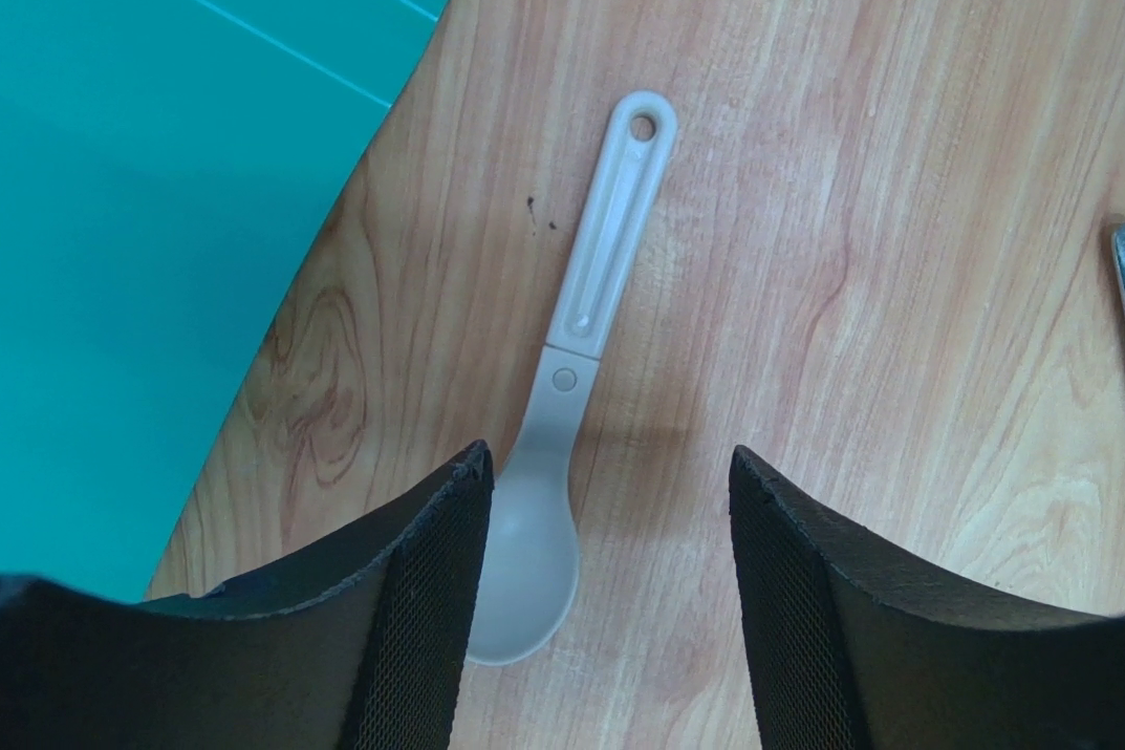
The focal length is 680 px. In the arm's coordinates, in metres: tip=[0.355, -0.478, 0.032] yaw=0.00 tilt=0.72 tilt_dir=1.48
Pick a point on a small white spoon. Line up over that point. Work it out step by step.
Small white spoon: at (581, 334)
Where the gripper would land: (604, 446)
Offset right in the image ≈ -0.006 m
Offset up in the image ≈ 0.028 m
Image right, in the arm's axes = (cos(yaw), sin(yaw)) = (cos(0.00), sin(0.00)) = (1.000, 0.000)
Image up, in the arm's axes = (-sin(yaw), cos(yaw)) = (0.000, 1.000)
Move = offset right × image right + offset up × image up = -0.006 × (1.000, 0.000) + 0.028 × (0.000, 1.000) = (-0.006, 0.028) m
Target = tip + move = (0.355, -0.478) + (-0.006, 0.028) = (0.349, -0.450) m
Length of the move = √((-0.006)² + 0.028²) = 0.029 m
Lined up before the move (within 0.02 m)? 0.029 ≥ 0.02, so no
